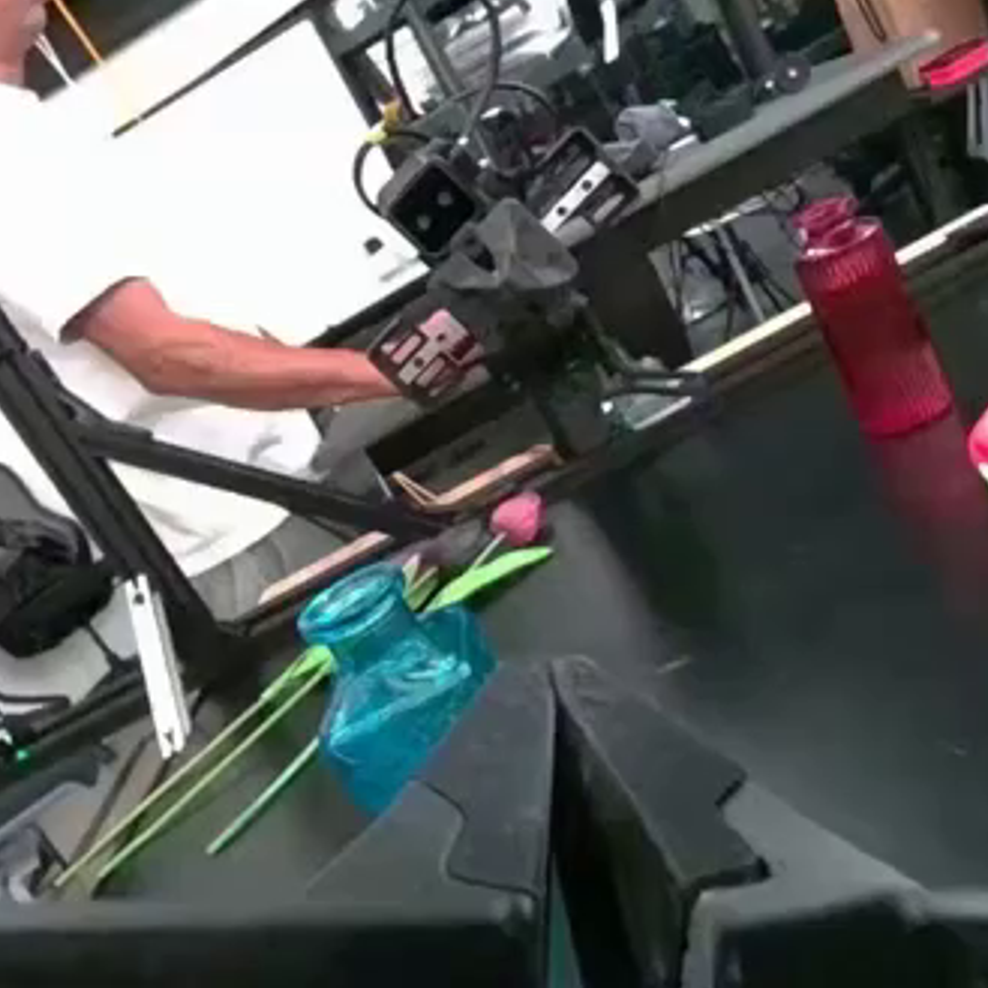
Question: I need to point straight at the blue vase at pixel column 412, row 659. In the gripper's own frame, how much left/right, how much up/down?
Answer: left: 3.3 cm, down: 12.5 cm

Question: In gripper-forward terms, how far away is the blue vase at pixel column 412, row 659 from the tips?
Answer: 24.4 cm

